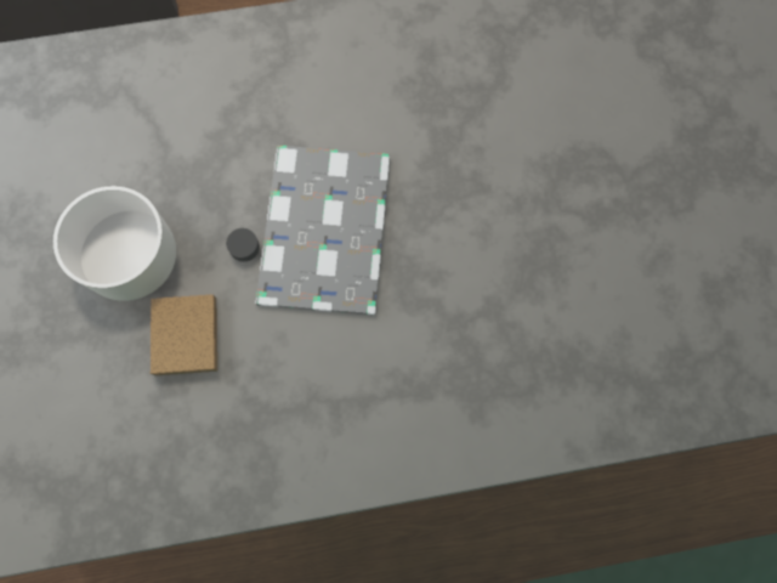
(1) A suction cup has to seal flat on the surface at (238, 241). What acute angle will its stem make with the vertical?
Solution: 0 deg.
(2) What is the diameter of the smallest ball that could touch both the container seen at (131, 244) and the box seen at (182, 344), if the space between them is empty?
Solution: 0.6 inches.
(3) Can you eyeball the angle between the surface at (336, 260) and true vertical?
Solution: 90 deg.
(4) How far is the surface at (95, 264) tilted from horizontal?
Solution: 0 deg.
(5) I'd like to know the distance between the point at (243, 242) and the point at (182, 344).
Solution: 6.2 inches.
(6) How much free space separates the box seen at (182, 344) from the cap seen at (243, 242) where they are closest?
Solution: 2.3 inches.
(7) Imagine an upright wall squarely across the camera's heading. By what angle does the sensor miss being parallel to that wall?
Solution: 74 deg.
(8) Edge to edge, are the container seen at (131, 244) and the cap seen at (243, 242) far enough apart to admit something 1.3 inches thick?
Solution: Yes.
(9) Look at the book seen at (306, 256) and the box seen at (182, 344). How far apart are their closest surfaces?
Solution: 2.1 inches.
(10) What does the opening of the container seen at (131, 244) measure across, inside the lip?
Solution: 5.0 inches.
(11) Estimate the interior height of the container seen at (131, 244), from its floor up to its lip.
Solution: 2.7 inches.
